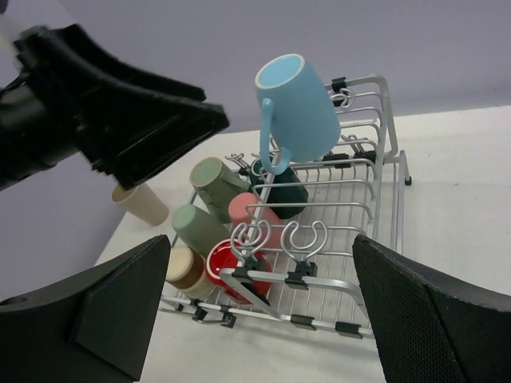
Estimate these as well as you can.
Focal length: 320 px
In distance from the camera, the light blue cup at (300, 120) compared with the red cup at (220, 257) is closer.
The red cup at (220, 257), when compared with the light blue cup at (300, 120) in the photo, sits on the left.
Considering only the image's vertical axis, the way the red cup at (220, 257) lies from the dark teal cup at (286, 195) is down.
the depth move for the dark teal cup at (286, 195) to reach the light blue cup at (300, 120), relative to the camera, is closer
